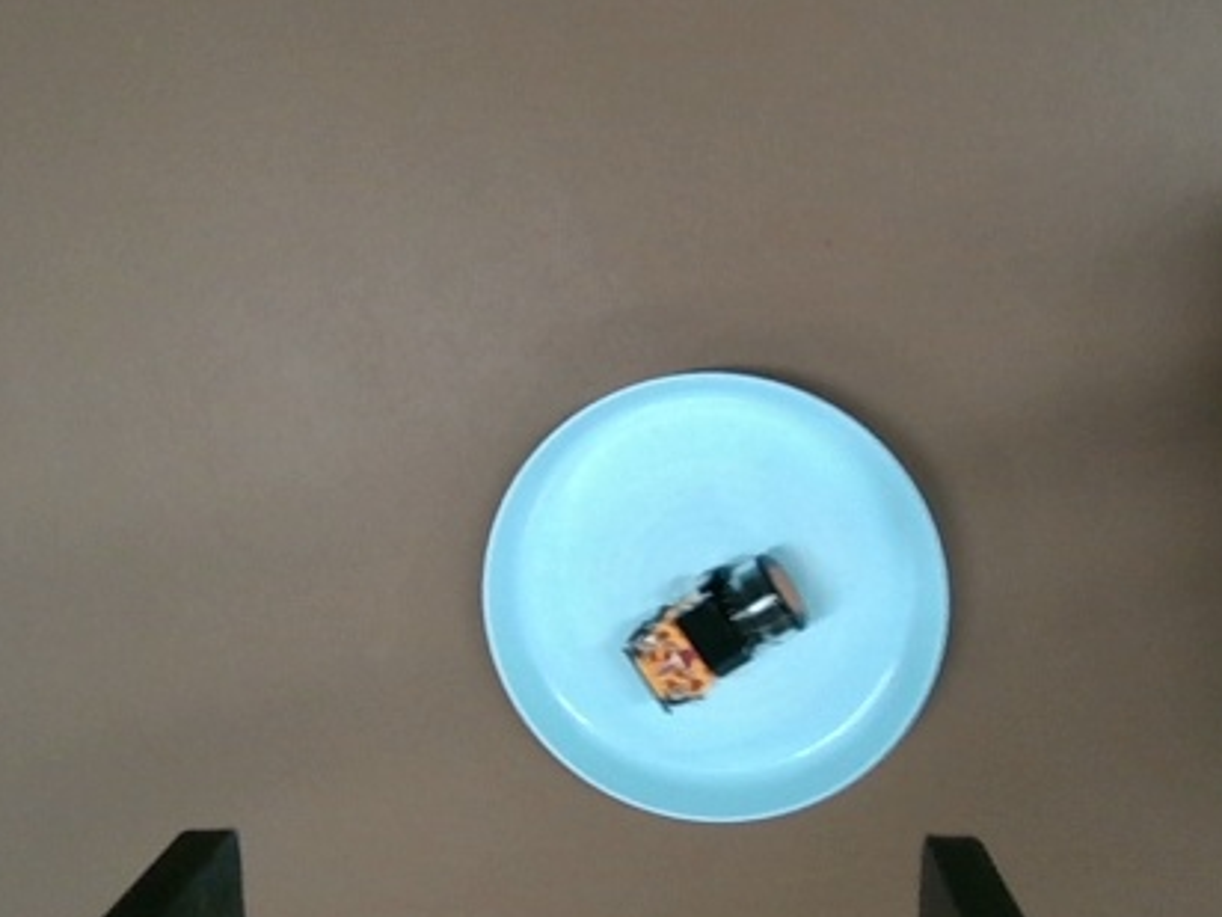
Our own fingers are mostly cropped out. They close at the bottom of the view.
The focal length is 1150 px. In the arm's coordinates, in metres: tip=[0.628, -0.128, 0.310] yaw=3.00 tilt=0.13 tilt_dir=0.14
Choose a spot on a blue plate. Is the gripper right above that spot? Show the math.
Blue plate: at (674, 479)
Going straight down, the gripper lands at: (720, 523)
Error right in the picture ≈ -0.019 m
Error up in the picture ≈ 0.019 m
Picture right, in the arm's axes = (cos(yaw), sin(yaw)) = (cos(3.00), sin(3.00)) = (-0.990, 0.141)
Picture up, in the arm's axes = (-sin(yaw), cos(yaw)) = (-0.141, -0.990)
Move = error right * picture right + error up * picture up = -0.019 * (-0.990, 0.141) + 0.019 * (-0.141, -0.990) = (0.016, -0.021) m
New position = tip + move = (0.628, -0.128) + (0.016, -0.021) = (0.644, -0.149) m
Length of the move = sqrt(0.016^2 + (-0.021)^2) = 0.026 m
Lined up (within 0.02 m)? 0.026 >= 0.02, so no
